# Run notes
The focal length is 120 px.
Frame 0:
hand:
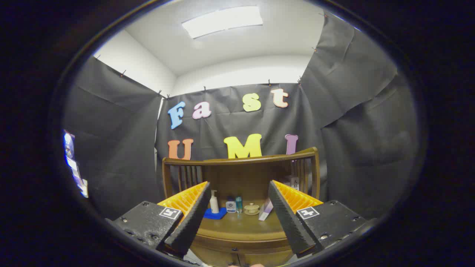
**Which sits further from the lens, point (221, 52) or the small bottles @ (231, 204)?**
Point (221, 52).

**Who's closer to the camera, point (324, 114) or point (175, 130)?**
Point (324, 114).

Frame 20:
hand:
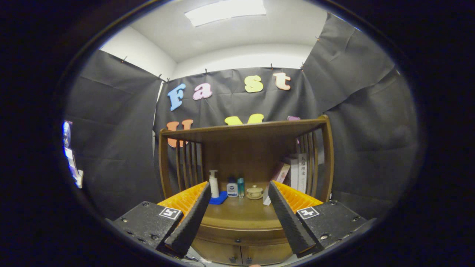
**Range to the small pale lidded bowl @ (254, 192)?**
525 mm.

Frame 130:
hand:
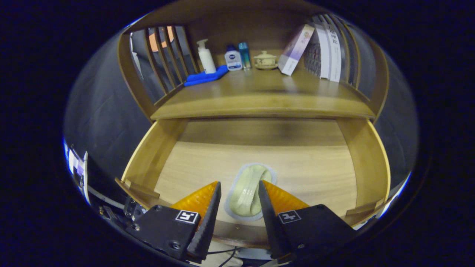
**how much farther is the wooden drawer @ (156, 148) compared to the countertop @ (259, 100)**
50 mm.

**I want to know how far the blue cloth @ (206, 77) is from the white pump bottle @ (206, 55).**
119 mm.

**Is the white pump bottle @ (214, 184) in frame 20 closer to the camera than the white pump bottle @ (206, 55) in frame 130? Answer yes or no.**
No.

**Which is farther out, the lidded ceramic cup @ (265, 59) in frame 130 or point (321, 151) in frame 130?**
The lidded ceramic cup @ (265, 59) in frame 130.

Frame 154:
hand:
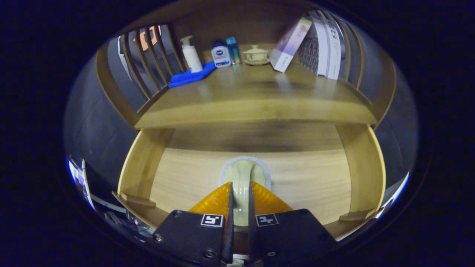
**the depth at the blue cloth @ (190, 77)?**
296 mm.

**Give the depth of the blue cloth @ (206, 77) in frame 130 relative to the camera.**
340 mm.

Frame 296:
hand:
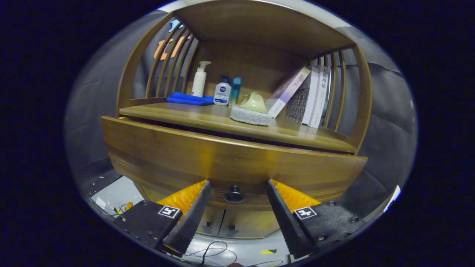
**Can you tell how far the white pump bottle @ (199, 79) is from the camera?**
415 mm.

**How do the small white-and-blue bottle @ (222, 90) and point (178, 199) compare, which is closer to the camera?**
Point (178, 199).

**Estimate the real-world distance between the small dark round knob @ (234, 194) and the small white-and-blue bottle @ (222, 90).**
448 mm.

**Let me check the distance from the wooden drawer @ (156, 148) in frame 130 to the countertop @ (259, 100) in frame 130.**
281 mm.

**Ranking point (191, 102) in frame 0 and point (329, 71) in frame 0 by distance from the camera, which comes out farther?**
Point (191, 102) in frame 0.

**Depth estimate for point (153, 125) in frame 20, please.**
1108 mm.

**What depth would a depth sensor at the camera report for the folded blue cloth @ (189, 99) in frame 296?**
370 mm.

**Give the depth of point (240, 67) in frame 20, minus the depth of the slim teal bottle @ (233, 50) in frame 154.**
1057 mm.

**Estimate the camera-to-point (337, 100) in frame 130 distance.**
174 mm.

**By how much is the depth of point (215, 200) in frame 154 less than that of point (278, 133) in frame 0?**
1002 mm.

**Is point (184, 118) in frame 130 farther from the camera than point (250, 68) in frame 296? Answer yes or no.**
No.

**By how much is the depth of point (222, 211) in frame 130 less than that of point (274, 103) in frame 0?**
1052 mm.

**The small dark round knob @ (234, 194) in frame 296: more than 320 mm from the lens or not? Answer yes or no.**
No.

